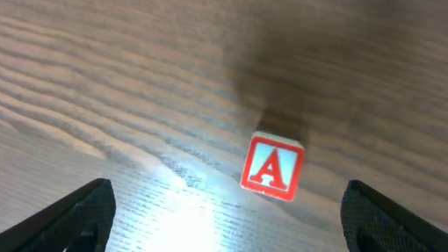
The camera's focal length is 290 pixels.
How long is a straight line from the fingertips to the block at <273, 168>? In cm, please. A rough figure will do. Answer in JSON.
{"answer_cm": 6}
